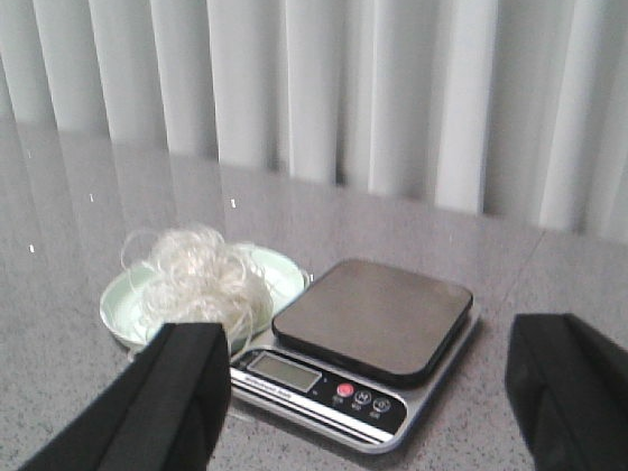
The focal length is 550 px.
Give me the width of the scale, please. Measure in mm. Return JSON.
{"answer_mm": 142}
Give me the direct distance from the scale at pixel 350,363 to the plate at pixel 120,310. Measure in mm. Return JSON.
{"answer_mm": 232}
